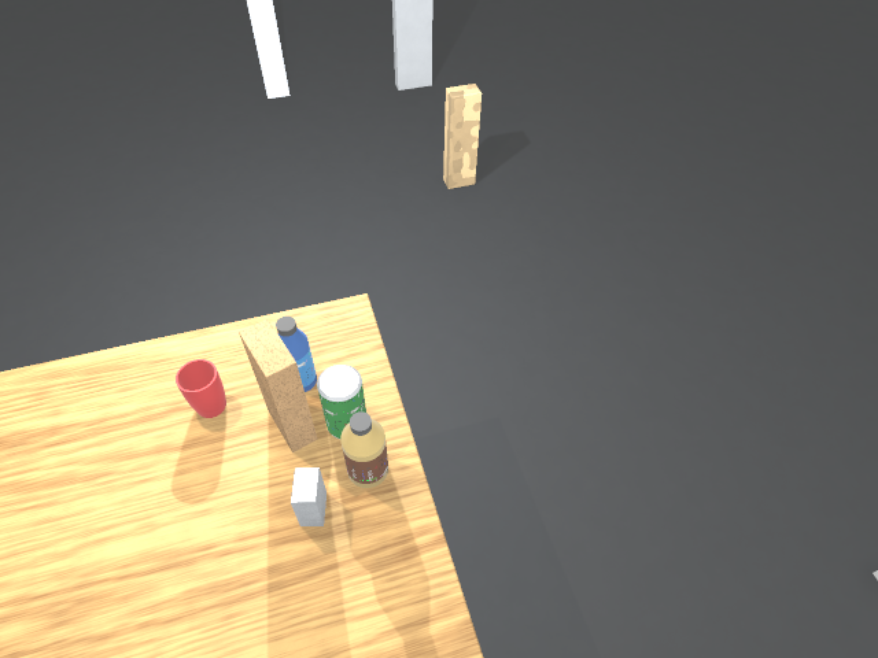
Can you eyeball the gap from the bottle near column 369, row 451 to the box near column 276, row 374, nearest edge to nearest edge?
6.6 centimetres

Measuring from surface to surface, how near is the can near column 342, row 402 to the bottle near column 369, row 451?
2.6 centimetres

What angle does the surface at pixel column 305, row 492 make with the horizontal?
0 deg

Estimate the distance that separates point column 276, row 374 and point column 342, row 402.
11.9 centimetres

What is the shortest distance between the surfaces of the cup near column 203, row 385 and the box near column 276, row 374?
6.5 centimetres

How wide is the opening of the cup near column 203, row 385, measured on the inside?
5.6 centimetres

